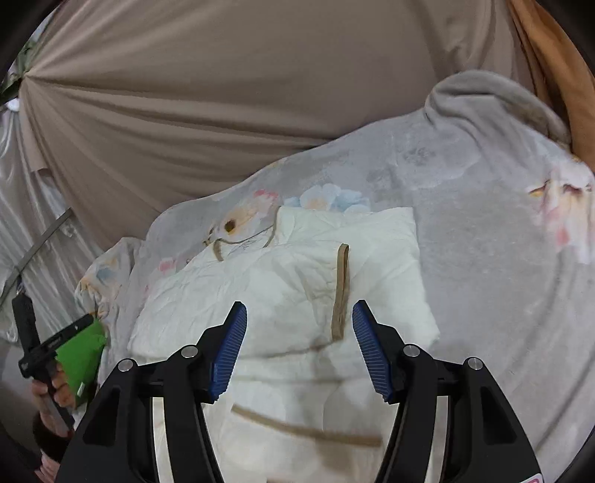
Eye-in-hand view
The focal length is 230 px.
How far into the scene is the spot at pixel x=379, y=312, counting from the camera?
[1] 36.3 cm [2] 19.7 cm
2
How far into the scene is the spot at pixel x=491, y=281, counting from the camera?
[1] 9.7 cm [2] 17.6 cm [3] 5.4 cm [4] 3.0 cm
2
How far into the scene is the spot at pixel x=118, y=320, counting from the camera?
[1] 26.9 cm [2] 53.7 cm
2
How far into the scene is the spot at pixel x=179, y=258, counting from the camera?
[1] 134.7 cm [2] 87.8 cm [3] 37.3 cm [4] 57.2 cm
4
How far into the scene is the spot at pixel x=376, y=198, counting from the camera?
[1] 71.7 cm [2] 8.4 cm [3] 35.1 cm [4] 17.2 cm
3
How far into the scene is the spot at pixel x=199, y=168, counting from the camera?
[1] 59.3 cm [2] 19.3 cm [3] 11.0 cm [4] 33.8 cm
1
